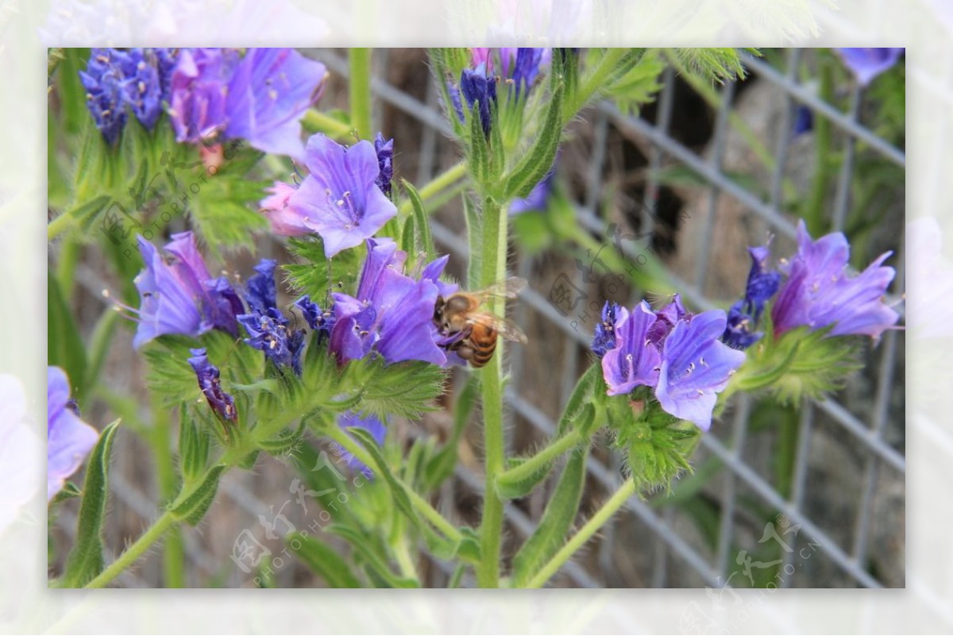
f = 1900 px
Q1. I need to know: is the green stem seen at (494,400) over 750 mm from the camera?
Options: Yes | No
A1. No

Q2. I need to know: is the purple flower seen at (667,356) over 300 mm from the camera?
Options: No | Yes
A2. Yes

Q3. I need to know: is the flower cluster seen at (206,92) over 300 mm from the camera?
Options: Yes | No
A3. Yes

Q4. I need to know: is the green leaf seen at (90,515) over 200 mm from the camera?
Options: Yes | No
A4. Yes

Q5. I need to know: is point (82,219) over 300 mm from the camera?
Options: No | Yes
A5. Yes

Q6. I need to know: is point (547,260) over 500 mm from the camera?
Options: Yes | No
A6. Yes

